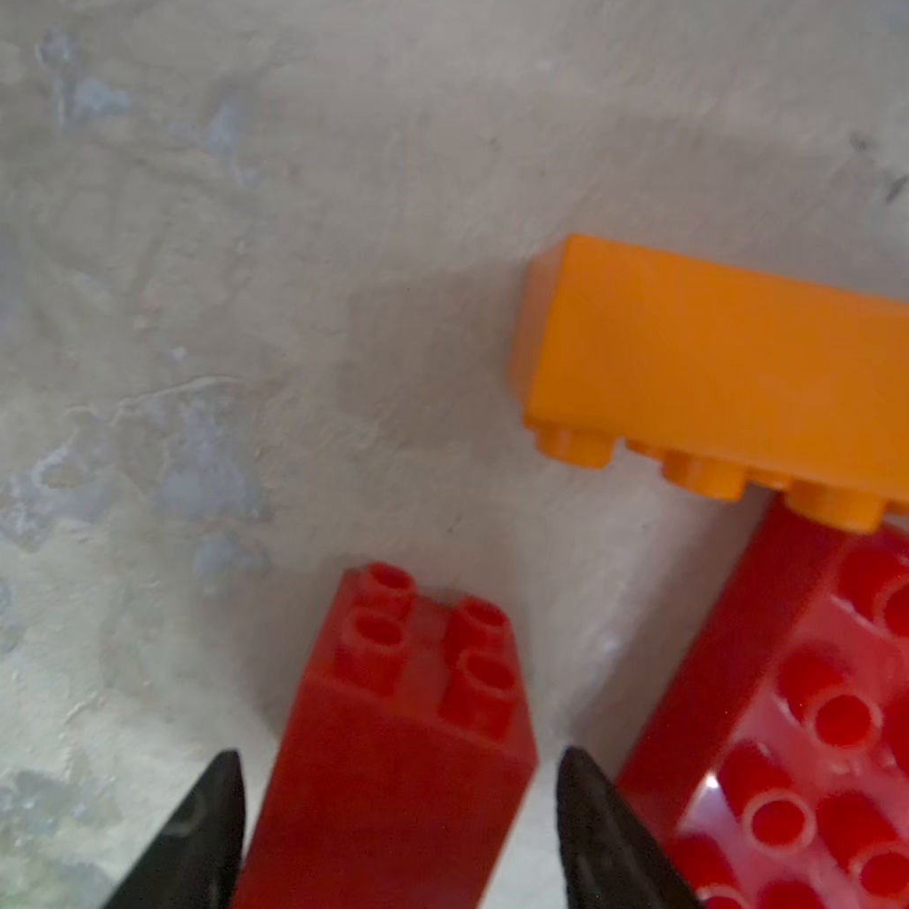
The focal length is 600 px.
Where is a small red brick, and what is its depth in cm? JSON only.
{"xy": [389, 804], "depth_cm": 7.8}
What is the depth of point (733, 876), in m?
0.09
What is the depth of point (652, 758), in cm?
9.9
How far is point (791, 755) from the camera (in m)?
0.08
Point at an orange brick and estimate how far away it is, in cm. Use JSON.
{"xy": [844, 390], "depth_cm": 6.3}
